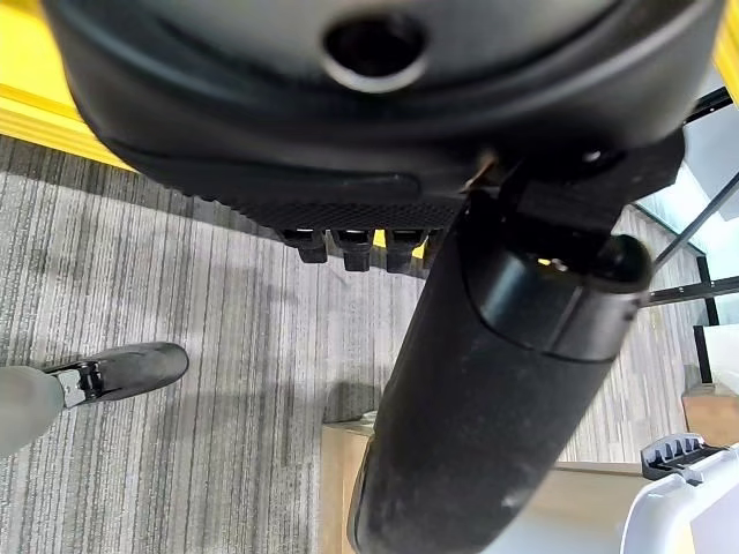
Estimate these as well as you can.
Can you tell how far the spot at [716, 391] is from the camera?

1591 mm

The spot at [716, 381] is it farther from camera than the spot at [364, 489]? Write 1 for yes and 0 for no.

1

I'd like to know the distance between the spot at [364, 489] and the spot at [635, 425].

1612 mm

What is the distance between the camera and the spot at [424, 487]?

75 mm

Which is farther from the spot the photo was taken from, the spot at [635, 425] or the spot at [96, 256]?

the spot at [635, 425]

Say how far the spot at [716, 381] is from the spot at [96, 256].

2356 mm

